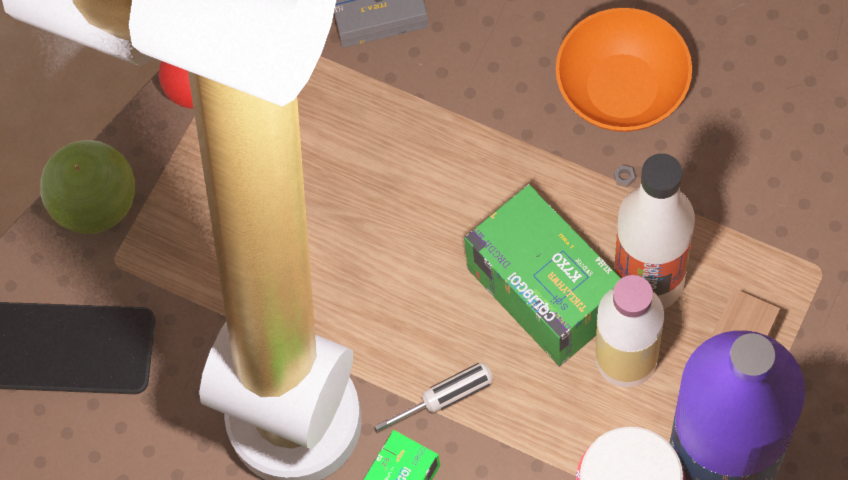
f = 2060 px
Prompt: Point x=247, y=106 is it farther from camera than point x=82, y=153?
(A) No
(B) Yes
Response: A

Prompt: What distance separates the bottle at x=629, y=332 from point x=82, y=153?
(A) 0.10 metres
(B) 0.49 metres
(C) 1.07 metres
(D) 0.23 metres
Response: B

Prompt: Which one's nearer, point x=72, y=131 or the bottle at x=629, y=332?
(A) the bottle at x=629, y=332
(B) point x=72, y=131
Response: A

Prompt: At what distance from the camera does the nut at x=627, y=171 appear?
(A) 1.78 metres
(B) 3.09 metres
Response: A

Prompt: Any idea how far the nut at x=627, y=171 is from point x=247, y=106?
(A) 0.42 metres
(B) 0.62 metres
Response: B

Prompt: Tell me the distance between the camera and point x=535, y=294.
(A) 0.81 metres
(B) 1.67 metres
Response: B

Prompt: Give me the range from the camera to point x=68, y=19.
(A) 0.77 metres
(B) 0.46 metres
(C) 1.30 metres
Response: C

